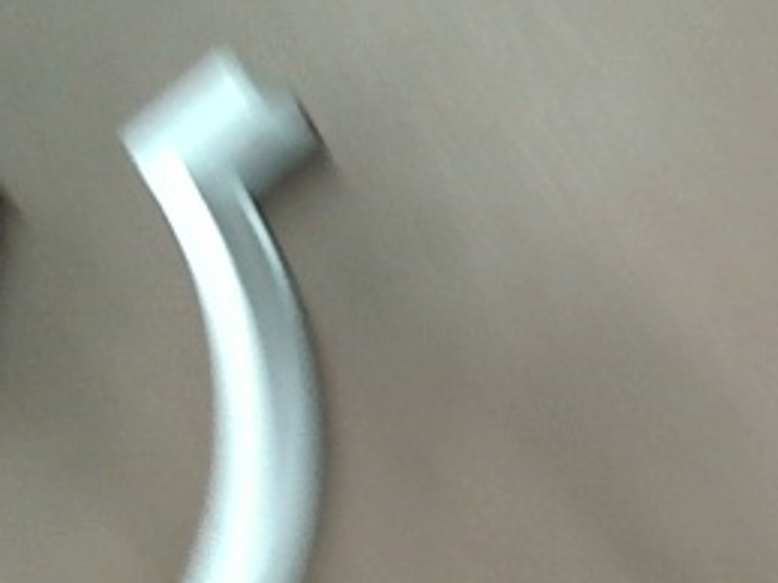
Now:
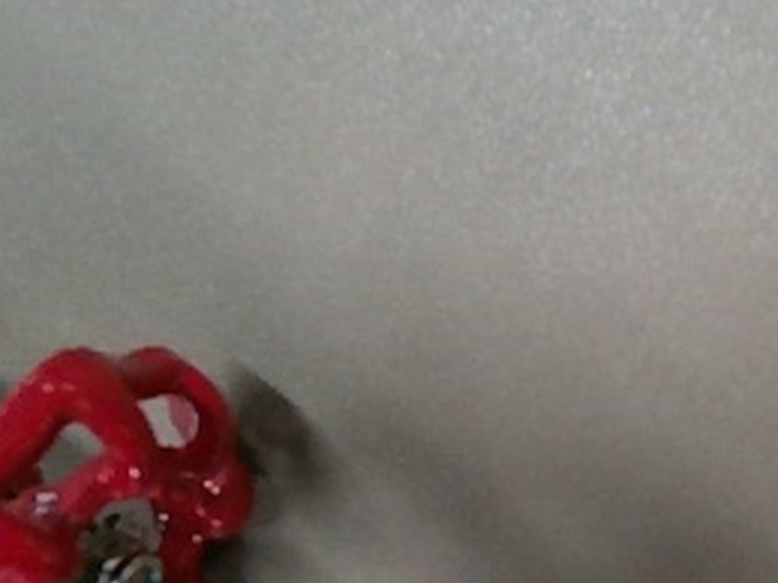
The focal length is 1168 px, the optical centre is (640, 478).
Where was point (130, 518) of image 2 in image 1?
out of view
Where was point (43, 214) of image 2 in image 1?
out of view
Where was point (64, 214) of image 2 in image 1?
out of view
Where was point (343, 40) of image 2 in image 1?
out of view
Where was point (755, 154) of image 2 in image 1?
out of view
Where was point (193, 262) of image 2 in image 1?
out of view
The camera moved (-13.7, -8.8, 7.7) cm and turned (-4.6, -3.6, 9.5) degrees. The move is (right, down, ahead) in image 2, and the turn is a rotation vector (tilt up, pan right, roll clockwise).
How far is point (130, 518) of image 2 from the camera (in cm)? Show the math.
Match in image 1: out of view, so can't triangulate
Estimated depth ~ 12.5 cm
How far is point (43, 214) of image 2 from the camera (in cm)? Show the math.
Match in image 1: out of view, so can't triangulate
Estimated depth ~ 14.9 cm
